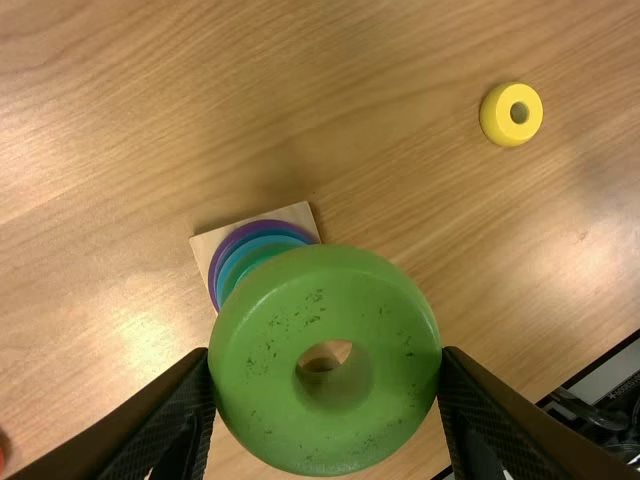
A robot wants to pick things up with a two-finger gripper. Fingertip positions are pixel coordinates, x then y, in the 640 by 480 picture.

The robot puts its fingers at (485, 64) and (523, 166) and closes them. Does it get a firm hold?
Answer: Yes

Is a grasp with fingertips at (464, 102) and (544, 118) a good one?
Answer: Yes

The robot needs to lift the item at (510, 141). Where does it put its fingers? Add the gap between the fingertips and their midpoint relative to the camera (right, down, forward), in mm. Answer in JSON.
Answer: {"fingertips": [[494, 73], [514, 158]], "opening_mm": 70, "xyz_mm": [147, -98, 315]}

